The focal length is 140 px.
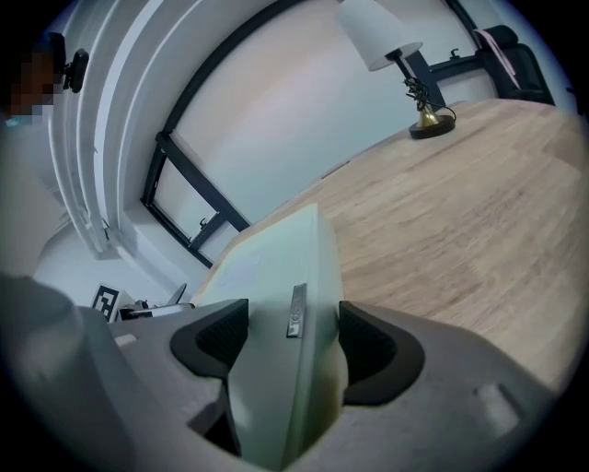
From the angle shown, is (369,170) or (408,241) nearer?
(408,241)

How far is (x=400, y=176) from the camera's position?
0.197 meters

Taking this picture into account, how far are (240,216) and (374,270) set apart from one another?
3.720 ft

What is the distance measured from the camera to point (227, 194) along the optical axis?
1.032 m

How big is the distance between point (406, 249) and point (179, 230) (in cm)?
193.8

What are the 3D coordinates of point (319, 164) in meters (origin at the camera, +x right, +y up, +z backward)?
(0.169, 0.435, -0.808)

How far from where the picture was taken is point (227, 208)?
1.040m

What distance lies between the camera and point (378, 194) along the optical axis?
20.9 centimetres

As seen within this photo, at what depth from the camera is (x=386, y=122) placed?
1.911 feet

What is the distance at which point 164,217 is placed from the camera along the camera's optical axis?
4.162 feet

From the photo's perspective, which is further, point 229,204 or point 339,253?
point 229,204

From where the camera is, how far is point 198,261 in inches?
60.06

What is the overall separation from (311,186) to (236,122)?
714mm

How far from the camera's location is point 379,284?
11.6 cm

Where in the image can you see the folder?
(276, 258)

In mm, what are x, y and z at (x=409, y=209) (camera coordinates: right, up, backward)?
(148, 31, -146)

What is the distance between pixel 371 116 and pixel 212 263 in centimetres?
208.2

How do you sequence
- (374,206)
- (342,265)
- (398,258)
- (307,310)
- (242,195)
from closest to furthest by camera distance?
(307,310) < (398,258) < (342,265) < (374,206) < (242,195)
